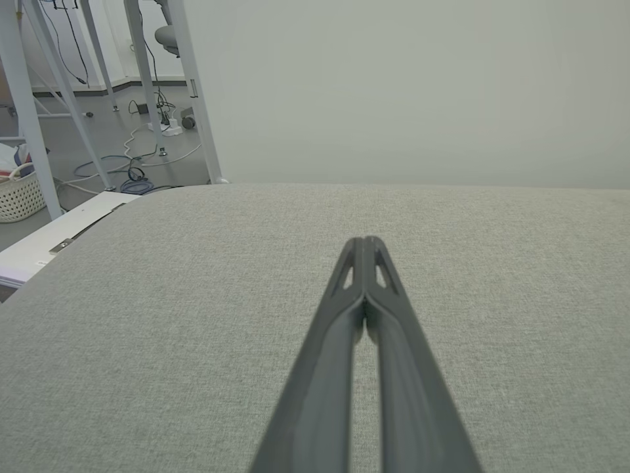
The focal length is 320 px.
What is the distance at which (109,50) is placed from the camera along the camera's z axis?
2.500 metres

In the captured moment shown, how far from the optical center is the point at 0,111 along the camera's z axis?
2.221m

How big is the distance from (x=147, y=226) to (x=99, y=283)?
0.098 meters

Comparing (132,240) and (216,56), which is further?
(216,56)

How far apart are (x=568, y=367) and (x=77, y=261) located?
46.1 centimetres

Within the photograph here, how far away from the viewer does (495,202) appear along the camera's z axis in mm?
390

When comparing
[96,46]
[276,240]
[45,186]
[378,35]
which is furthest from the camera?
[96,46]

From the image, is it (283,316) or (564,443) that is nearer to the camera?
(564,443)

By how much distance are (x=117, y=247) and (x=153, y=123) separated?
53.75 inches

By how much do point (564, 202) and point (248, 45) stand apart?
0.577m

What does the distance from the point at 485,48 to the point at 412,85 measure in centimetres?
13.5

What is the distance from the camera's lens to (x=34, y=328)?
0.930 feet

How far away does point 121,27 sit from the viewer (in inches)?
96.99

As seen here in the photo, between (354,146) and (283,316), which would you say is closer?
(283,316)

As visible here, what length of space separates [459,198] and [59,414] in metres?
0.435

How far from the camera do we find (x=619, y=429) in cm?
17.1

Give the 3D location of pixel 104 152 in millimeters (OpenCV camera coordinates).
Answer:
(-1060, -428, 1702)

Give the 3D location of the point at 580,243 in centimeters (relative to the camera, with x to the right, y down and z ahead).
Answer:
(28.0, 0.8, 30.4)

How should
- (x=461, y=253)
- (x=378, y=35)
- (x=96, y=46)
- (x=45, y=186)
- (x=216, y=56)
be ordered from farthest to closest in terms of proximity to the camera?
(x=96, y=46), (x=45, y=186), (x=216, y=56), (x=378, y=35), (x=461, y=253)

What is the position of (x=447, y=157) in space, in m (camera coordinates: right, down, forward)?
(0.274, -0.163, 0.631)

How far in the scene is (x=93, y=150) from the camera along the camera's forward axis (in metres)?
1.242

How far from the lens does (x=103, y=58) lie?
7.383ft

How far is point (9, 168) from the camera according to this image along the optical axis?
114.8 cm
